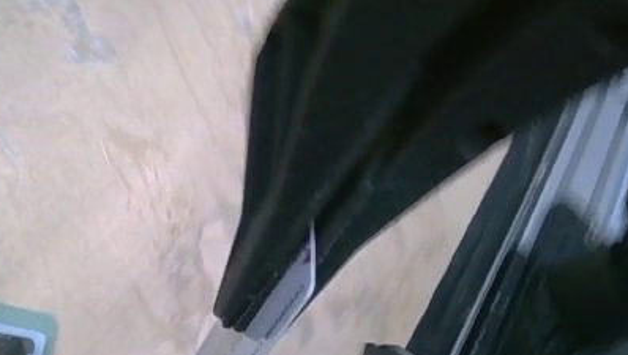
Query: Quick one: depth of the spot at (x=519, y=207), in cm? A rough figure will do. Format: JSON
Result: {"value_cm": 53}
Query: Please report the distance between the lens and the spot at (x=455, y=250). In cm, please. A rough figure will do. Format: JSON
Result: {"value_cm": 47}
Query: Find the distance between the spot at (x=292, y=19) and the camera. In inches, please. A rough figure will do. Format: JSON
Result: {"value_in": 7}
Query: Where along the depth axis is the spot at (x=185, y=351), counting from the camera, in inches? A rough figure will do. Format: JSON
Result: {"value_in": 13}
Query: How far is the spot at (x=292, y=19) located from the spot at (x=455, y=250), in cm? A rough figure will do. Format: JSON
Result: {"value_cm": 32}
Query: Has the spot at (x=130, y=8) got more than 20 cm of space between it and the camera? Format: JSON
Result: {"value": true}
